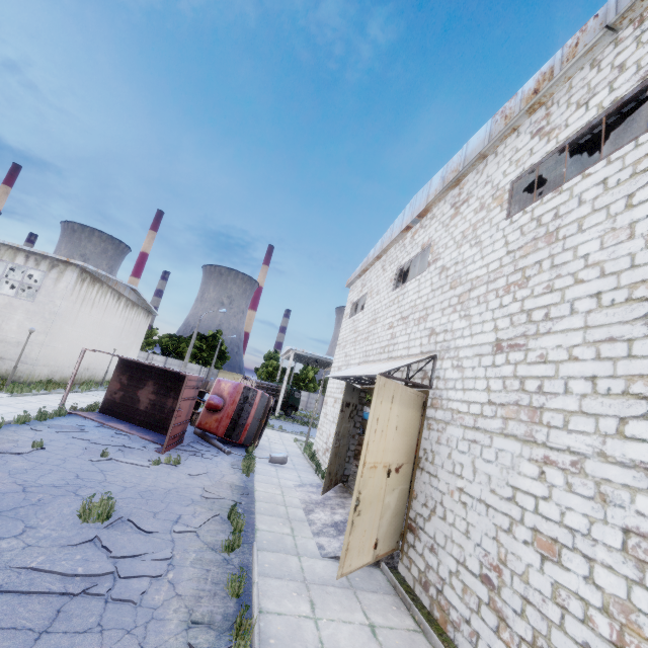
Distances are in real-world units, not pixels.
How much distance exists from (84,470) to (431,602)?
9.47m

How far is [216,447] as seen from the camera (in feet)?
50.8

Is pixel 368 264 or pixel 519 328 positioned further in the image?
pixel 368 264

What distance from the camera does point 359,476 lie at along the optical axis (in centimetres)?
640

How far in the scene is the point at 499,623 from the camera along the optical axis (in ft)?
16.2

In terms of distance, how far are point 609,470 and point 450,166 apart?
964cm

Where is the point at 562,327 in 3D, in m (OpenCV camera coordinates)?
(3.90, 0.06, 5.30)

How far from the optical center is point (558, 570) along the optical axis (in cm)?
434

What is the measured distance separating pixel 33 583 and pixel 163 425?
11192 mm

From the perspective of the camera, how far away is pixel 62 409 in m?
14.3

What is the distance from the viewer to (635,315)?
14.1ft

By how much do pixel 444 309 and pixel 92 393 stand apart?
80.0 ft

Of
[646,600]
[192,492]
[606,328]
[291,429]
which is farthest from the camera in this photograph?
[291,429]

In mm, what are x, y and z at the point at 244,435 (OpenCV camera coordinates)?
(-4143, 5833, 16891)

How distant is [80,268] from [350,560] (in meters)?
23.9

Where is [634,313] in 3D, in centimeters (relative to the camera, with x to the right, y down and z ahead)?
(413, -14, 431)

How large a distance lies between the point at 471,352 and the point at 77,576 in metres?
8.20

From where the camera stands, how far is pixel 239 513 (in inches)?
325

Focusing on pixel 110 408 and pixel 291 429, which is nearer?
pixel 110 408

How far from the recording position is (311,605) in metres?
5.73

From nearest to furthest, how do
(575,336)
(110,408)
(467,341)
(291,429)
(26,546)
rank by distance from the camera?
(575,336)
(26,546)
(467,341)
(110,408)
(291,429)

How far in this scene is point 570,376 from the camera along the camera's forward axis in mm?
4934

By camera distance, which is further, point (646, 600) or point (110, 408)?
point (110, 408)
